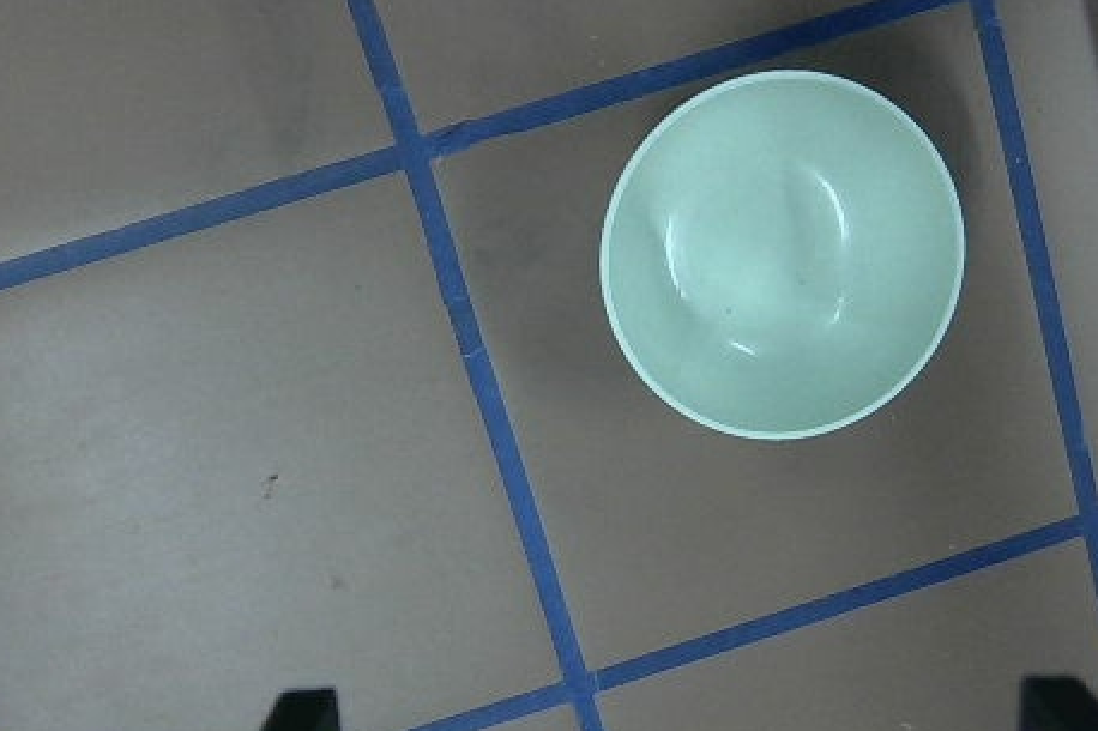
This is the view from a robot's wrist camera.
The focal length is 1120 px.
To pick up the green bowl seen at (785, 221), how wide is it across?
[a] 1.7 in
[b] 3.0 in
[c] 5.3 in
[c]
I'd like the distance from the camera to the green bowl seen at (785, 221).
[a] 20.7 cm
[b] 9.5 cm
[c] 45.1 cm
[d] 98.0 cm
[c]
